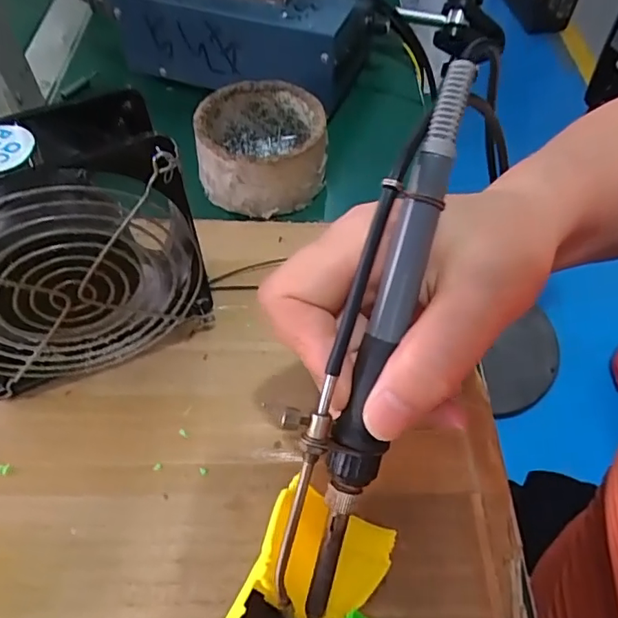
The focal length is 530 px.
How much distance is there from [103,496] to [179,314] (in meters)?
0.09

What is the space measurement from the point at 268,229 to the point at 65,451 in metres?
0.17

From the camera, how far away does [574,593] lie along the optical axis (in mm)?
288

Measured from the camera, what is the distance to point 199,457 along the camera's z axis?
0.826 ft

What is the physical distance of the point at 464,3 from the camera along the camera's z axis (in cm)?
42.0

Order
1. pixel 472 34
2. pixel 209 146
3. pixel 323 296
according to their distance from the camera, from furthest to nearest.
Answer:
pixel 472 34 > pixel 209 146 > pixel 323 296

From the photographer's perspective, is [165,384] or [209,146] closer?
[165,384]

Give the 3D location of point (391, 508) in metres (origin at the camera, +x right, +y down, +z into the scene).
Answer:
(0.038, 0.090, 0.240)

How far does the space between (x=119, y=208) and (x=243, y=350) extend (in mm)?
108

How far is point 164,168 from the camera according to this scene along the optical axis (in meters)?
0.20

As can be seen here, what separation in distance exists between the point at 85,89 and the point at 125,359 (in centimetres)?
28.3

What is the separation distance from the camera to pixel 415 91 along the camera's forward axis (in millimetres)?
440

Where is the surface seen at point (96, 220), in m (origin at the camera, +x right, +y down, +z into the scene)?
(-0.083, -0.035, 0.207)

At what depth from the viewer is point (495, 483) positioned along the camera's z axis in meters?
0.25

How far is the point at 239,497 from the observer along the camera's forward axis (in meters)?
0.24

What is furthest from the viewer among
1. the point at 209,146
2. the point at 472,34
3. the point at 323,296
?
the point at 472,34

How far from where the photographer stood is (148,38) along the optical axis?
425 mm

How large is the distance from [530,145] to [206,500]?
6.570 ft

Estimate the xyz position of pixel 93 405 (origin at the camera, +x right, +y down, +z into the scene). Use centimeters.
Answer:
(-10.9, 4.9, 26.7)

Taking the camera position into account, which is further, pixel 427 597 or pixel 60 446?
pixel 60 446

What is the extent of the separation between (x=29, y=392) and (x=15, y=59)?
0.890ft

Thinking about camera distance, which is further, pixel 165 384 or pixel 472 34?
pixel 472 34

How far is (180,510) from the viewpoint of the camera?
9.41 inches
